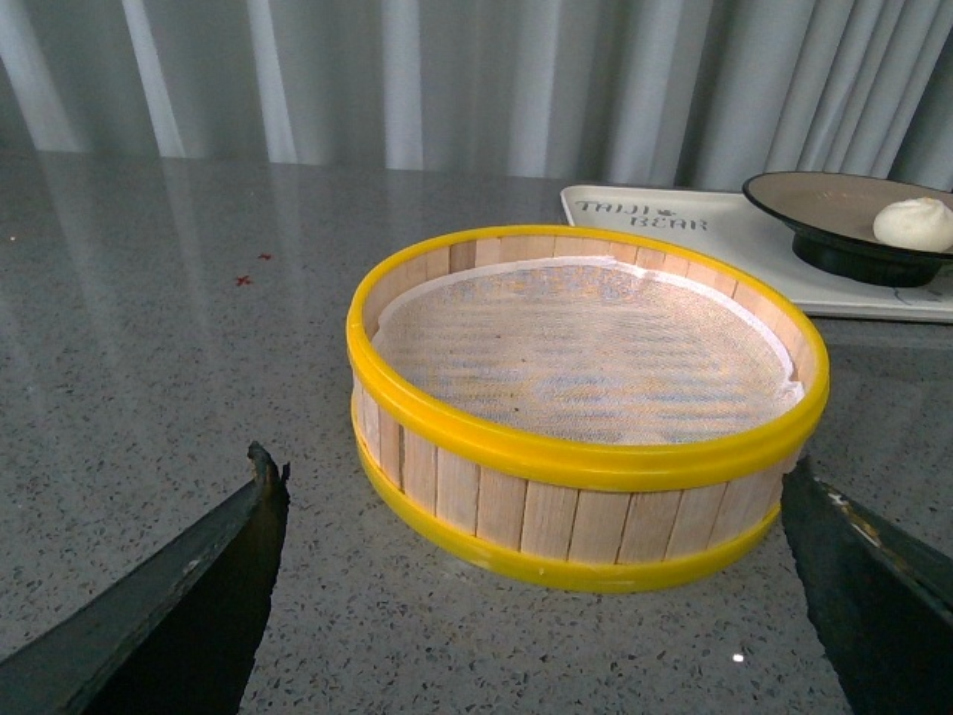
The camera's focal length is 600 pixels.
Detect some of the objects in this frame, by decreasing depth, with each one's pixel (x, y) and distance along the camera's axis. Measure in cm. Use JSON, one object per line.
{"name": "white rectangular tray", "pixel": [725, 227], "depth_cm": 61.1}
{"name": "white bun", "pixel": [922, 224], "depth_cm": 45.4}
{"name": "round yellow wooden basket", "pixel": [499, 498], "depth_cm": 21.3}

